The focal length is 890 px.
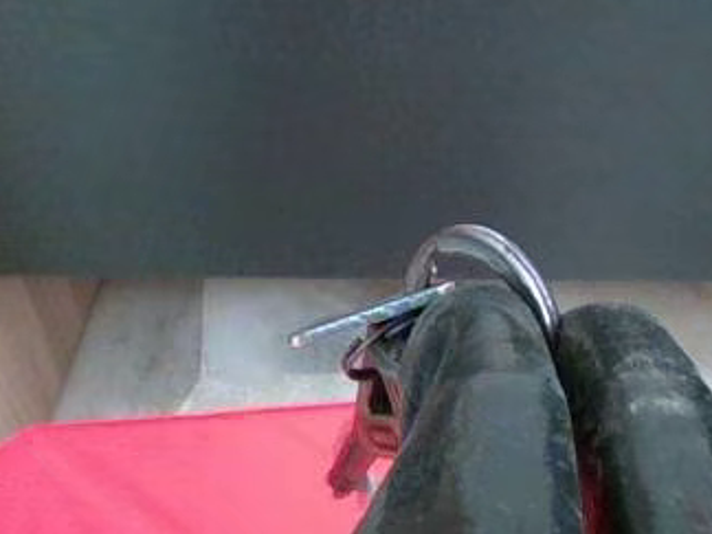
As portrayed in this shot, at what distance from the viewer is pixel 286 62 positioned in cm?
58.1

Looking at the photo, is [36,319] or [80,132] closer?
[80,132]

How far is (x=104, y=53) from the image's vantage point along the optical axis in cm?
58.3

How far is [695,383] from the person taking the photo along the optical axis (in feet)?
0.236

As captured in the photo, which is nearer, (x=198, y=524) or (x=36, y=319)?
(x=198, y=524)

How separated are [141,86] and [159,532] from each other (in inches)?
15.36

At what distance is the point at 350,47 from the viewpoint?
0.572m

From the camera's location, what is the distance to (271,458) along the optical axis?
0.287 metres

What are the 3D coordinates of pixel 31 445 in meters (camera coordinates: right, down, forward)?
(-0.102, 0.057, 0.299)

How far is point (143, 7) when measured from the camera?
0.562m

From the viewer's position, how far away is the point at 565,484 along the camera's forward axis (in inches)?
2.32

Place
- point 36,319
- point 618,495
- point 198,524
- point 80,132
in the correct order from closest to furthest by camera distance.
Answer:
1. point 618,495
2. point 198,524
3. point 80,132
4. point 36,319

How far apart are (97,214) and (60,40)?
13.4cm

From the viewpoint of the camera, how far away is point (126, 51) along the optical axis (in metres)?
0.581

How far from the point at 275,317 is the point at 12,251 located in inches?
14.05

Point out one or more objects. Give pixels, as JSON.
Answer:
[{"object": "key ring", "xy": [477, 249]}]

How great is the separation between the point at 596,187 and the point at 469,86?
12.7 cm

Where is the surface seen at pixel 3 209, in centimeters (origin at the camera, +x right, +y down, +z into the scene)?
(-24.4, -3.9, 66.8)
